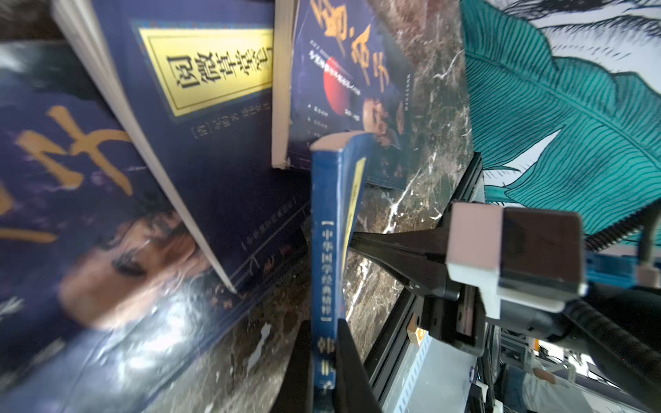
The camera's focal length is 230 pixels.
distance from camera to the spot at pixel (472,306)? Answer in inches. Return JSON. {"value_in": 6.4}
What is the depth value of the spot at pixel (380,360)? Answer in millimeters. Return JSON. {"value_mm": 297}
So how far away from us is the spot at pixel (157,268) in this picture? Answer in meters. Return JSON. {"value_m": 0.113}
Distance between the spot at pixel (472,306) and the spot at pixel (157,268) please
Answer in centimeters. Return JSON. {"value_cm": 19.5}
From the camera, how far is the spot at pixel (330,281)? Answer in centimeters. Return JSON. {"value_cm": 6.9}
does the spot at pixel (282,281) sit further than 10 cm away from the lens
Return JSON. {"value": true}
